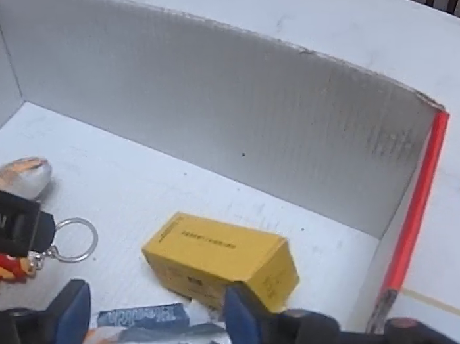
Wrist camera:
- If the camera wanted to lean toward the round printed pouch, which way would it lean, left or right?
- left
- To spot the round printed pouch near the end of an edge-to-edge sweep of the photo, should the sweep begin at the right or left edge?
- right
